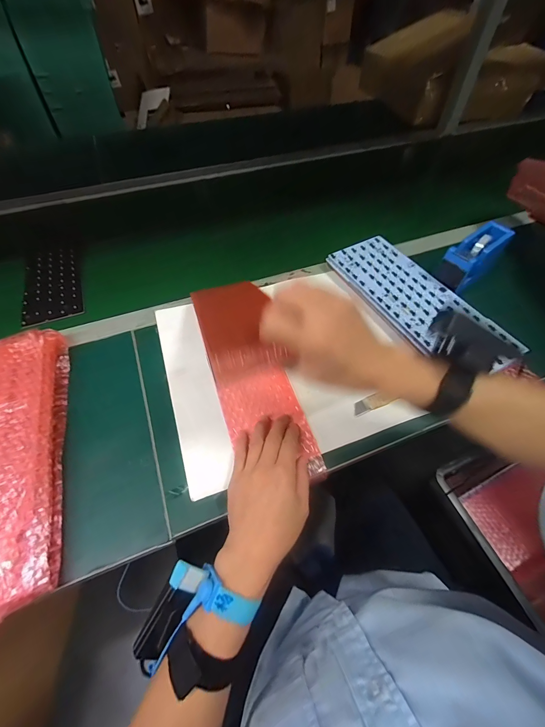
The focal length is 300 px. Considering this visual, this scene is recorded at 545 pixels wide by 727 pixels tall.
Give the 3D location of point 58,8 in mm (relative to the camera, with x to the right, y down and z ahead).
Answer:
(-1092, -1808, 1538)

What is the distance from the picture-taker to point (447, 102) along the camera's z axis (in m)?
0.921

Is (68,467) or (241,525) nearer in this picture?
(241,525)

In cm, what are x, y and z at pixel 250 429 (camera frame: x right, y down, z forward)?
(-2.7, 8.1, 37.4)

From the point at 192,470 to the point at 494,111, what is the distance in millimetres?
1437

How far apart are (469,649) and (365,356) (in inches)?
8.44

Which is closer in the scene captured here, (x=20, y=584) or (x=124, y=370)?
(x=20, y=584)

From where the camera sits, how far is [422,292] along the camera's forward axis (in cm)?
49.0

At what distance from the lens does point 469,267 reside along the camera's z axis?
18.21 inches

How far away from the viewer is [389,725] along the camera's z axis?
187 mm

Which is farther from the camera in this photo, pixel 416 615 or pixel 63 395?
pixel 63 395

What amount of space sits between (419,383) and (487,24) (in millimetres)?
1078

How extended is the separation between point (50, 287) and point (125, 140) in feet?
2.070

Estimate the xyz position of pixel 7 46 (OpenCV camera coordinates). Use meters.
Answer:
(-1.408, -1.685, 1.604)

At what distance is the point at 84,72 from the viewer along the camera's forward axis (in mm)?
1762

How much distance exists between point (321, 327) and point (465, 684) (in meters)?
0.252

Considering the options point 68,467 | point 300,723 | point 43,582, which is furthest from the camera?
point 68,467

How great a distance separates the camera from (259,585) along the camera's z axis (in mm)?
262

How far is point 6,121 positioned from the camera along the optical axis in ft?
4.771

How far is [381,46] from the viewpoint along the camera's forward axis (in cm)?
98.4

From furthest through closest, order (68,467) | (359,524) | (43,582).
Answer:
(359,524), (68,467), (43,582)

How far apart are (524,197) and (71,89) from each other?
8.167 feet

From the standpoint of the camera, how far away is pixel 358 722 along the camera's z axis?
19.2 centimetres
